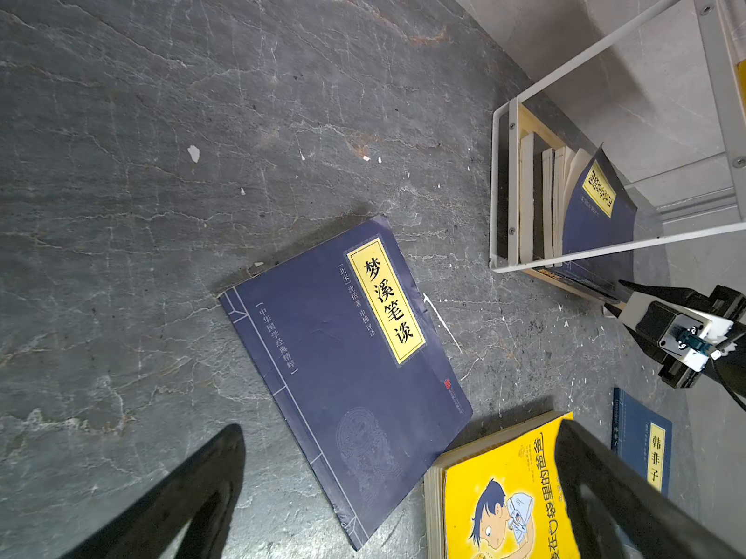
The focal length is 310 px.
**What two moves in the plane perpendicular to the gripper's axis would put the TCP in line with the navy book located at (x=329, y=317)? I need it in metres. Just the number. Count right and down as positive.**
[-0.050, 0.045]

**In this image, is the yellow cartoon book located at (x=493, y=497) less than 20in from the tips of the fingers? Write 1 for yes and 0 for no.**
1

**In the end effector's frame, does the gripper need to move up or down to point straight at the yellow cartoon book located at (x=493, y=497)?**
down

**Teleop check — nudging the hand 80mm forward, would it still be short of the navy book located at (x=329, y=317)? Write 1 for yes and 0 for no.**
1

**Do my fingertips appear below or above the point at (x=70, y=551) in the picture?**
above

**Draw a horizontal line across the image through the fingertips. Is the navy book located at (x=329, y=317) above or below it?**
above

